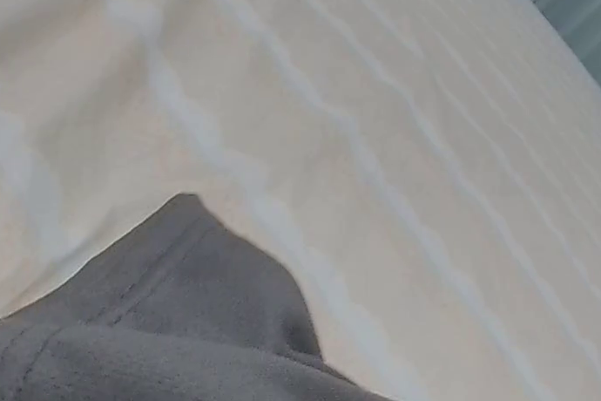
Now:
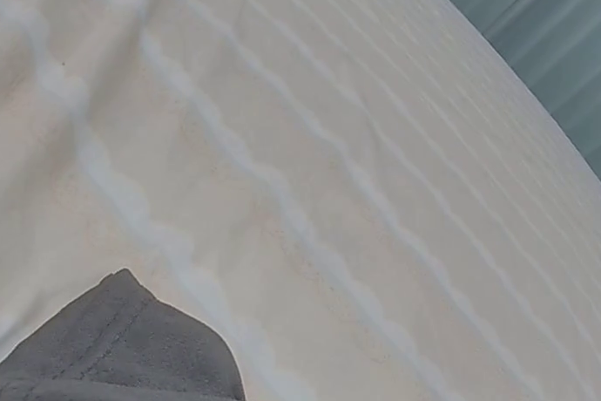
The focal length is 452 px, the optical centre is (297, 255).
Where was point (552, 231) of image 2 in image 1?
out of view
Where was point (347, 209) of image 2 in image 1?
[412, 155]
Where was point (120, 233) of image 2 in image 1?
[193, 156]
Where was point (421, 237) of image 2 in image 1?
[483, 191]
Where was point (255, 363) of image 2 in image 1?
[326, 297]
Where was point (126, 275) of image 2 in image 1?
[192, 201]
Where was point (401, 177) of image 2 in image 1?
[462, 131]
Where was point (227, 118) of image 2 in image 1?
[295, 57]
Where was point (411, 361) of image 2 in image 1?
[476, 310]
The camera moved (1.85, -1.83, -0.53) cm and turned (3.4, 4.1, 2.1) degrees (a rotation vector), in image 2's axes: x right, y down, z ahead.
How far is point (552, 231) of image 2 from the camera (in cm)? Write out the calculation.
In image 1: out of view, so can't triangulate
Estimated depth: about 52.4 cm
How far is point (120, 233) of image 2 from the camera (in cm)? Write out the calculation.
In image 1: (193, 156)
Lens distortion: too large to triangulate
Estimated depth: about 18.3 cm
